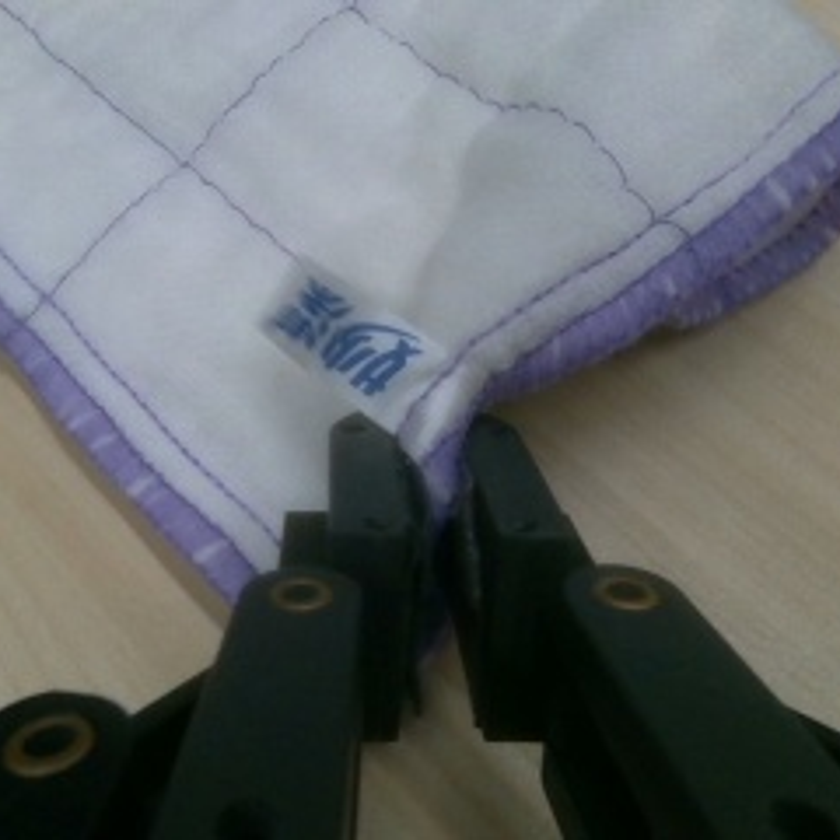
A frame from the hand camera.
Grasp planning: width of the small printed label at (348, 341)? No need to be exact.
About 0.01m.
